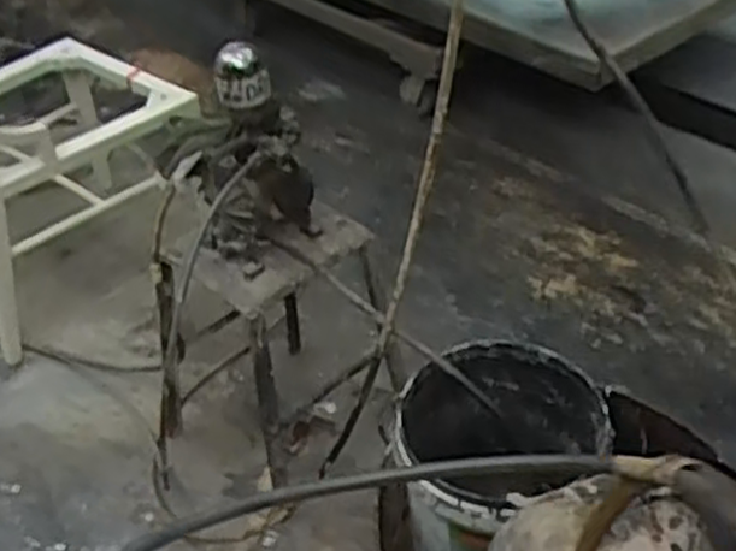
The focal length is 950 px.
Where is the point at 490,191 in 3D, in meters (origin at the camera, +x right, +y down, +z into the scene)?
(0.294, -0.200, 2.273)

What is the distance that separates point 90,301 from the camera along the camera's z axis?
2.034 m

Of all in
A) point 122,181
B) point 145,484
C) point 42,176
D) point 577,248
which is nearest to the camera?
point 145,484

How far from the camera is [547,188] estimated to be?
7.578 feet

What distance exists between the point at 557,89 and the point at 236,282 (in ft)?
3.585

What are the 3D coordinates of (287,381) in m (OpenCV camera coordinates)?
(-0.161, 0.213, 1.909)

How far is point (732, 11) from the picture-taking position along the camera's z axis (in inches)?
86.63

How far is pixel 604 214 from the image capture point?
2183mm

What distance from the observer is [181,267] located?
1520 mm

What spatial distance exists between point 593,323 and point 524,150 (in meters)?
0.521

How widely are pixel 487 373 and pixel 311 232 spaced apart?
0.358m

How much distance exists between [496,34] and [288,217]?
86.3 cm

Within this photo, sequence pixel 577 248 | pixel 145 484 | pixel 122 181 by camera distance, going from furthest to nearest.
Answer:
pixel 122 181 → pixel 577 248 → pixel 145 484

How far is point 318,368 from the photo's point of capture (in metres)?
1.975

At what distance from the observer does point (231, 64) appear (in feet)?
4.201

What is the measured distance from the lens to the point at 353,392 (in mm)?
1824

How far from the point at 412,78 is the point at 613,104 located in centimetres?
51.5

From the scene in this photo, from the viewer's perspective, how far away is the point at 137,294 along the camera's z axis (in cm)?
208.8

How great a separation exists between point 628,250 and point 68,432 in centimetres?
125.1

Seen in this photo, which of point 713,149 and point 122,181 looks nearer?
point 713,149

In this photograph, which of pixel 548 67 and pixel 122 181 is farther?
pixel 122 181

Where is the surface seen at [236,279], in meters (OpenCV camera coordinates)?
(-0.203, 0.007, 1.477)
